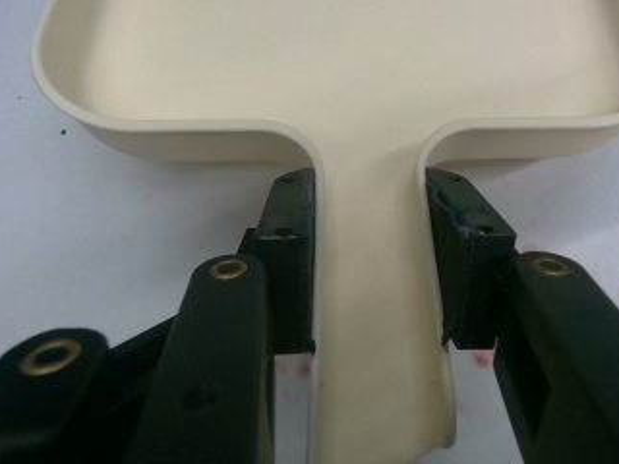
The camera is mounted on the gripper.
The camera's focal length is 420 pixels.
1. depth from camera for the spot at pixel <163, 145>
106 millimeters.
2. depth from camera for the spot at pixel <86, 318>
141 millimeters.
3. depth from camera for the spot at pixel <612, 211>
130 millimeters.
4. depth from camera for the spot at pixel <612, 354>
51 millimeters.
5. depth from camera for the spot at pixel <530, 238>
131 millimeters.
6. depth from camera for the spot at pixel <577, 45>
118 millimeters.
